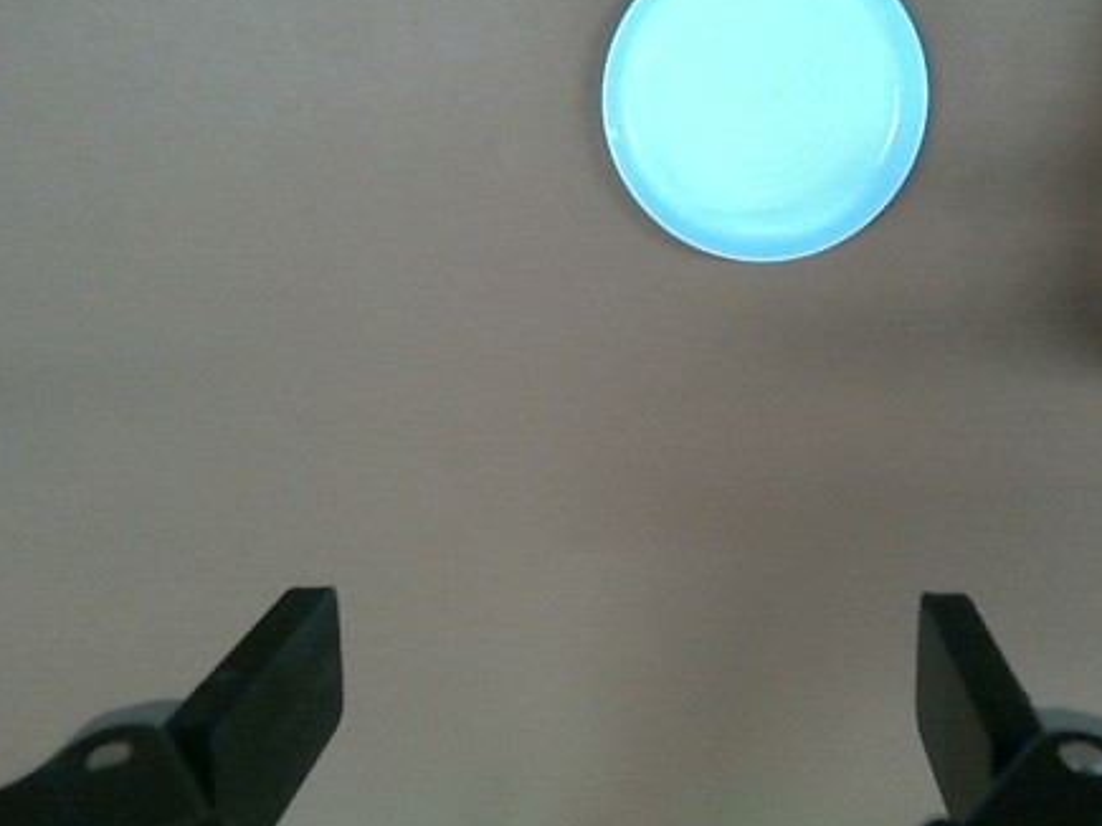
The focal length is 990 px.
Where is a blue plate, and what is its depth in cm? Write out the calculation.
Location: (763, 82)
Edge pixels: (604, 96), (925, 96)
Size in the image = 925 - 604 = 321 px
Physical size ≈ 18.5 cm
Depth = focal length * physical size / size in the image = 990 * 18.5 / 321 = 57.1 cm
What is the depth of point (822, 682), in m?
0.657
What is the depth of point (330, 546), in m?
0.631
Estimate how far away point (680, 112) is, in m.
0.577
